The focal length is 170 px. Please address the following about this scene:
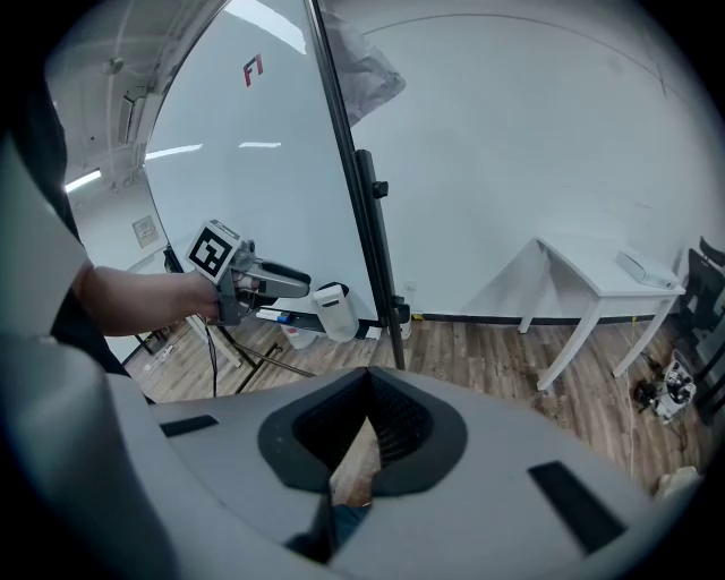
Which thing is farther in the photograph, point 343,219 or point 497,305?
point 497,305

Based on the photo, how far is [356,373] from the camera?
0.10 m

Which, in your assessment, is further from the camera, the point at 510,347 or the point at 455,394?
the point at 510,347

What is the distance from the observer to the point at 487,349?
3.558 feet

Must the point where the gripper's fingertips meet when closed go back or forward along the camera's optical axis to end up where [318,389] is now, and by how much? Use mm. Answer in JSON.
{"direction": "back", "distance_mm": 31}

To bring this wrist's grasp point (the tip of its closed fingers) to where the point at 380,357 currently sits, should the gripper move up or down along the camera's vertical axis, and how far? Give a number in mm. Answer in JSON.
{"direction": "down", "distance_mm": 510}

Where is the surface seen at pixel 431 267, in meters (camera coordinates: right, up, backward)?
(0.475, 0.132, -1.196)

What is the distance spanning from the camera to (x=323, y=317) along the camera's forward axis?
0.33 metres

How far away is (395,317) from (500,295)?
1212mm

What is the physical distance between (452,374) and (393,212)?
3.811ft

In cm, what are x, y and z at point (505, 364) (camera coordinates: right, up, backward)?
(98.3, -55.0, -94.3)

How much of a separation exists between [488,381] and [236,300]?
4.422 ft

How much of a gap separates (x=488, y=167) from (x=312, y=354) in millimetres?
1881

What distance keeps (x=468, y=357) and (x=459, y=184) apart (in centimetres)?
115.9

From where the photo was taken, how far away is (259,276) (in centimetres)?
23.5

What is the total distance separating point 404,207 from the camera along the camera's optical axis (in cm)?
103.3

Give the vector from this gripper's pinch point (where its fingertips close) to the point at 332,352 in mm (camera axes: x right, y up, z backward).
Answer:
(-280, -526, -1303)

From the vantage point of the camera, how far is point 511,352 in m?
0.99

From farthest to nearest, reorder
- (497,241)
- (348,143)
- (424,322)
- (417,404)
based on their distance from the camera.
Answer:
1. (424,322)
2. (497,241)
3. (348,143)
4. (417,404)

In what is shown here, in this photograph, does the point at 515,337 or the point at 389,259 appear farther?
the point at 515,337

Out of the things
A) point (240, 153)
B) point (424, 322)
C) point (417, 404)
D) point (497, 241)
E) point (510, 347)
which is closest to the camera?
point (417, 404)

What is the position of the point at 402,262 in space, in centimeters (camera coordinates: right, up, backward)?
(27.5, 17.7, -124.8)

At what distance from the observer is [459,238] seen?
39.88 inches

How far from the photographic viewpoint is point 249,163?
259 millimetres

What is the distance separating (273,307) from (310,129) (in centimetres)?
47.5

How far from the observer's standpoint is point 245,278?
0.752 feet

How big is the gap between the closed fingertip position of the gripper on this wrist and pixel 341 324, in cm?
23.7
